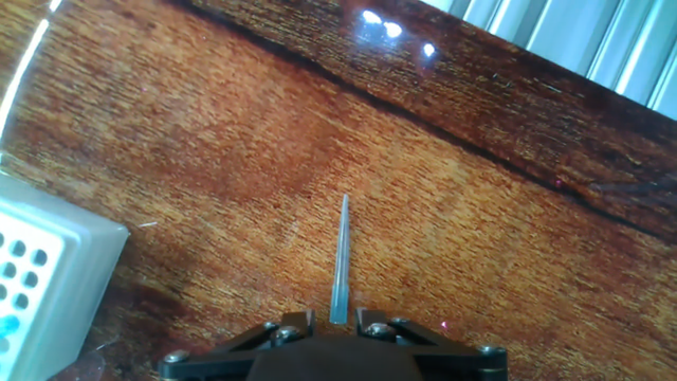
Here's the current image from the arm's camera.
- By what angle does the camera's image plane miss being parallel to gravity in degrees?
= 89
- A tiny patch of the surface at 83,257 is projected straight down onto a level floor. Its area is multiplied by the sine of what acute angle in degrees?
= 1
